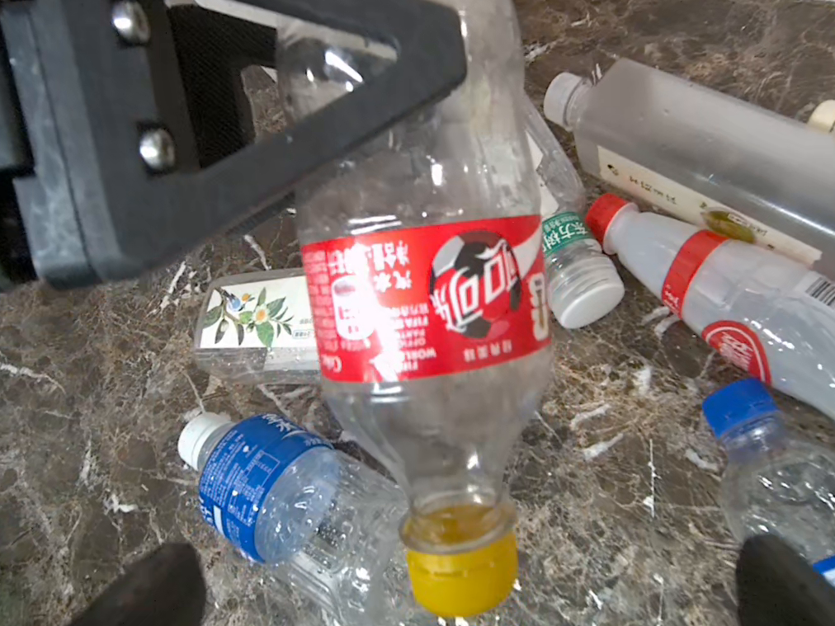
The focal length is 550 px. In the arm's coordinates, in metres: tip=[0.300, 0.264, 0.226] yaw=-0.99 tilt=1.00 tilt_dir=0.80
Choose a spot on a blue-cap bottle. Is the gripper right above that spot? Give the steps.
Blue-cap bottle: pixel (818, 509)
Where the gripper would land: (607, 570)
Offset right in the image ≈ 0.089 m
Offset up in the image ≈ 0.018 m
Image right, in the arm's axes = (cos(yaw), sin(yaw)) = (cos(-0.99), sin(-0.99)) = (0.549, -0.836)
Image up, in the arm's axes = (-sin(yaw), cos(yaw)) = (0.836, 0.549)
Move = offset right × image right + offset up × image up = 0.089 × (0.549, -0.836) + 0.018 × (0.836, 0.549) = (0.064, -0.065) m
Target = tip + move = (0.300, 0.264) + (0.064, -0.065) = (0.364, 0.199) m
Distance to move = √(0.064² + (-0.065)²) = 0.091 m
Lined up (within 0.02 m)? 0.091 ≥ 0.02, so no
